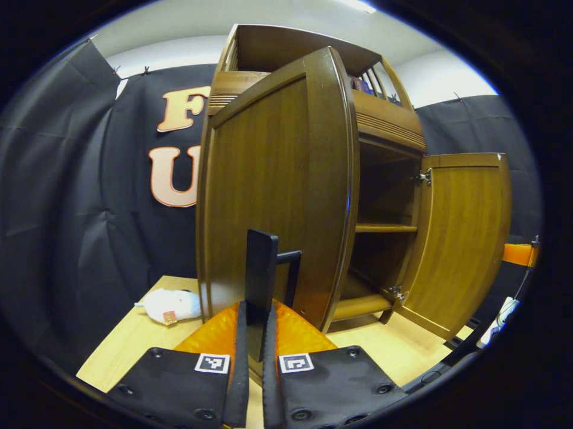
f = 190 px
As seen in the photo, which lies farther from the camera: point (199, 319) or point (323, 174)?
A) point (199, 319) B) point (323, 174)
A)
As seen in the photo, which lies farther from the camera: point (369, 330) or point (296, 120)?
A) point (369, 330) B) point (296, 120)
A)
I'm wondering how far point (136, 146) is from point (169, 109).
A) 21.4 inches B) 11.1 inches
B)
Checking: how far is point (169, 109) from my camera right now?
A) 58.0 inches B) 27.7 inches C) 13.2 inches D) 121.2 inches
B)
How far into the scene is point (136, 146), counting from the camera?
A) 12.5 inches B) 27.4 inches C) 2.6 inches D) 5.7 inches
B)
Less than 10 inches from the camera: is that where point (113, 149) is?
A) Yes B) No
B)
In the actual world, point (296, 120) is how far from point (199, 319)?
A) 25.8 inches B) 11.9 inches C) 37.9 inches D) 17.5 inches
A)
